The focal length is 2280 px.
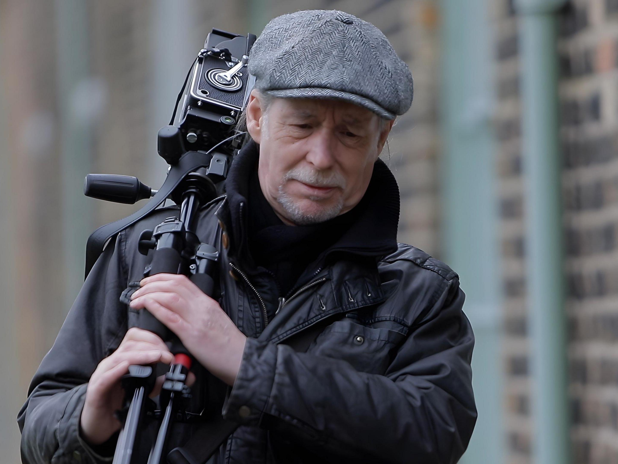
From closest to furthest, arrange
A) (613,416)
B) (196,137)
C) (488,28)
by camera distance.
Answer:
(196,137) < (613,416) < (488,28)

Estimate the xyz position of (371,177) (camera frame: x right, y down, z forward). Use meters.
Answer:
(0.12, -0.10, 4.33)

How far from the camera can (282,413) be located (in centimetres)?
369

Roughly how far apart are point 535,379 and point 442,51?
246 centimetres

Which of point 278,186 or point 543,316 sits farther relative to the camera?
point 543,316

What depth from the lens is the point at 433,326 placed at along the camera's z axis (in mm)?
4109

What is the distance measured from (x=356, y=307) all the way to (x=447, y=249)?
5.15 m

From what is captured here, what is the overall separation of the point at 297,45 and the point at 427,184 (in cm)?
500

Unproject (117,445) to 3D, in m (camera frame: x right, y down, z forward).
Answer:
(-0.31, 0.35, 3.73)

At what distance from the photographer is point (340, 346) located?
157 inches

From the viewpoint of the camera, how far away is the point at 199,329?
3.74 meters

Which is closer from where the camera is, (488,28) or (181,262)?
(181,262)

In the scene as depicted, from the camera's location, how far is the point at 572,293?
6994 mm

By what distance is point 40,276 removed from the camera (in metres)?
23.2

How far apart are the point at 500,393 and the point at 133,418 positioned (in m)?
4.63

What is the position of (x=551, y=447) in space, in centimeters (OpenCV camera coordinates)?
(74, 66, 692)

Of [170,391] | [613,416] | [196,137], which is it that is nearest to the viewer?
[170,391]

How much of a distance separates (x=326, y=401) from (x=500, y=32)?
169 inches

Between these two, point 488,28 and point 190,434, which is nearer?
point 190,434

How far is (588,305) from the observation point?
6799 millimetres

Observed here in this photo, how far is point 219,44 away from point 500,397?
11.6 ft

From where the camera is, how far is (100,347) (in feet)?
14.1

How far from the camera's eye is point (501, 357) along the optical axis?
7.96 metres
